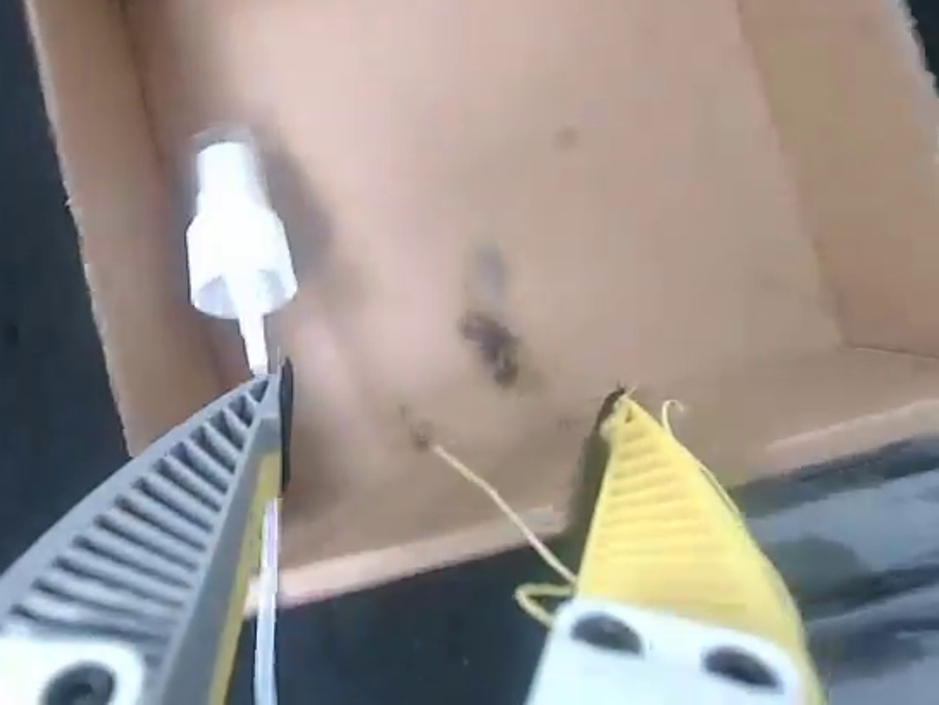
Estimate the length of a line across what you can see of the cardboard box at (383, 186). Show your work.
Physical size ≈ 15.9 cm
Endpoints: (83, 256), (921, 63)
Apparent size = √((921 − 83)² + (256 − 63)²) = 860 px
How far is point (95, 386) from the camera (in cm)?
20.2
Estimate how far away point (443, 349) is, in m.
0.19
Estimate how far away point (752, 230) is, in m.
0.18
